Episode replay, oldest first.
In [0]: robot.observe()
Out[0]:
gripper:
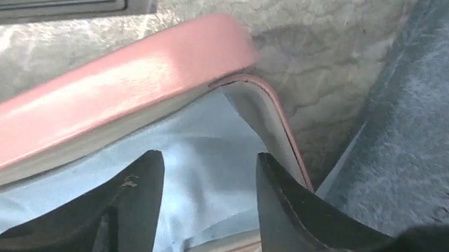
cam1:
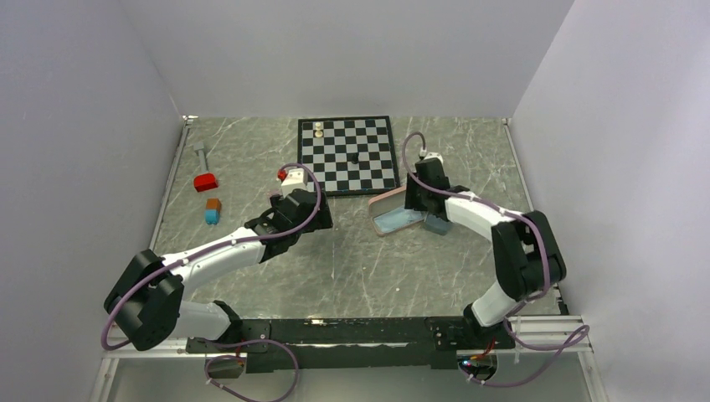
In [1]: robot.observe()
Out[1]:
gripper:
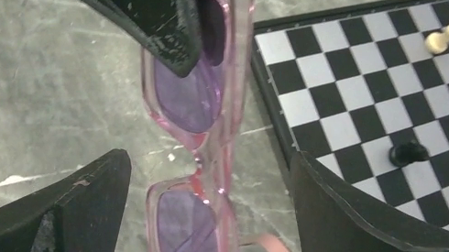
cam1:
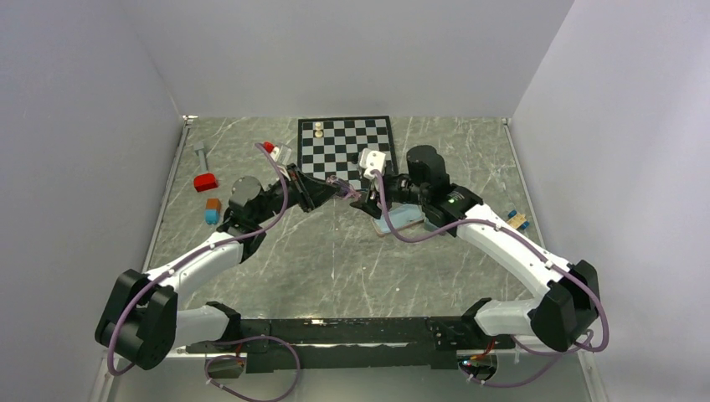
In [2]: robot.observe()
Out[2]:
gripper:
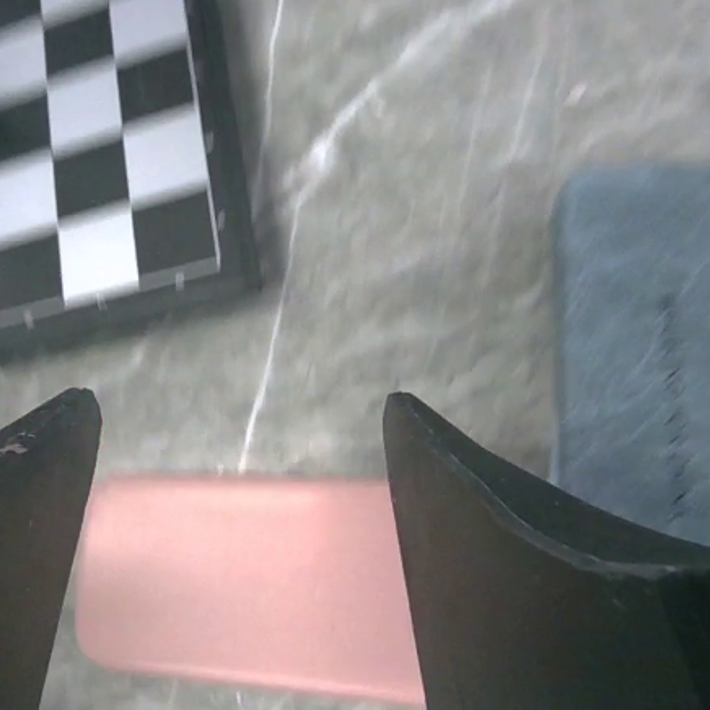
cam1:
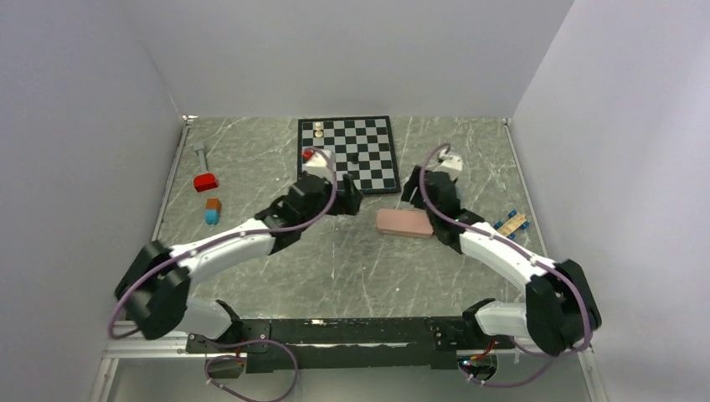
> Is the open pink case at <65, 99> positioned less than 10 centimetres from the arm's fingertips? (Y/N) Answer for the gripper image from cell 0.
Y
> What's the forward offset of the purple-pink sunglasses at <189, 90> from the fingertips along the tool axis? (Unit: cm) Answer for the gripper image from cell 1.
1.8 centimetres
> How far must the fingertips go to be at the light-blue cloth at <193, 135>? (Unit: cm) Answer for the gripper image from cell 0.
2.1 centimetres
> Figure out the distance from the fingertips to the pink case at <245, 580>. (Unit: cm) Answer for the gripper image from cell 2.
11.5 centimetres
